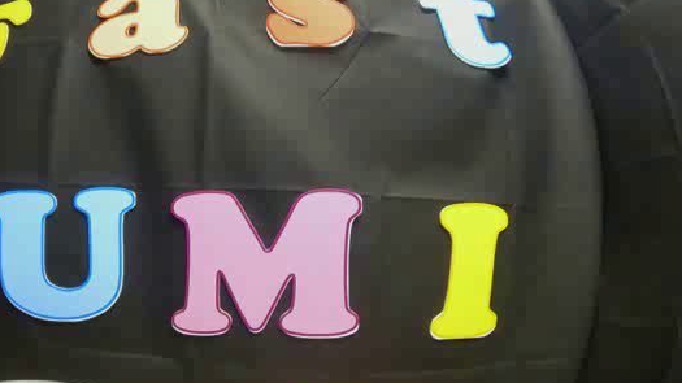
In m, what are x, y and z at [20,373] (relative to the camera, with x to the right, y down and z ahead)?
(-0.652, 0.446, 0.606)

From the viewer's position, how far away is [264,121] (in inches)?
32.17

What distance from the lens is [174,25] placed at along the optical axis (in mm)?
833

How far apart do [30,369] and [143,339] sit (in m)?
0.288

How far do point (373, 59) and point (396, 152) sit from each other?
0.804ft

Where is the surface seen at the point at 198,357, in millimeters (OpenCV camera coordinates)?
(-256, 363, 702)

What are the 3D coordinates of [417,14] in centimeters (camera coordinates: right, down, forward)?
(23.0, -49.1, 95.5)

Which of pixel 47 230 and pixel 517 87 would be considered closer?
pixel 47 230

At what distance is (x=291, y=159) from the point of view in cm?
81.1

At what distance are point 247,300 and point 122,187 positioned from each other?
356 millimetres

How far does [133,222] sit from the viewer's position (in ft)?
2.382

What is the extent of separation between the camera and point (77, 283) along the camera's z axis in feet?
2.220

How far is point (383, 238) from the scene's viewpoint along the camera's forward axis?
81.6 centimetres

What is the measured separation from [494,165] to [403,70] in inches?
11.96

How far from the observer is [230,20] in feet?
2.816

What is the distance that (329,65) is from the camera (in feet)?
2.864

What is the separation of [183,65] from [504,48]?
806 millimetres

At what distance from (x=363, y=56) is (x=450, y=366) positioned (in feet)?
2.506

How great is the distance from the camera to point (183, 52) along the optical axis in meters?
0.819
